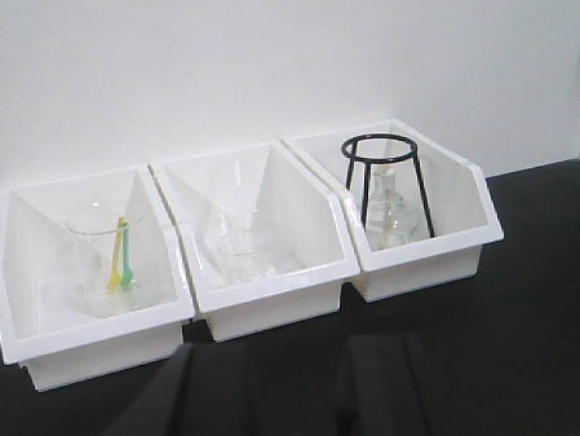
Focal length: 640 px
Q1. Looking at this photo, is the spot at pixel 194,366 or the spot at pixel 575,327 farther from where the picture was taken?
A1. spot at pixel 575,327

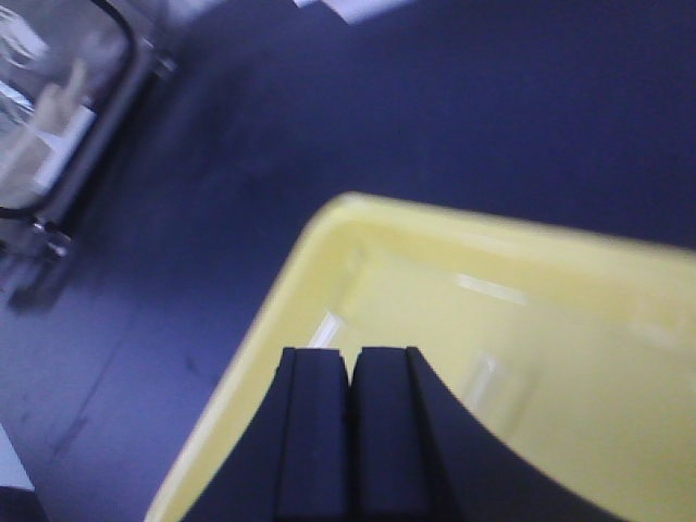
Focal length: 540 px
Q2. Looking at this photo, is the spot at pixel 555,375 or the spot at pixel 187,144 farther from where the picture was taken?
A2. spot at pixel 187,144

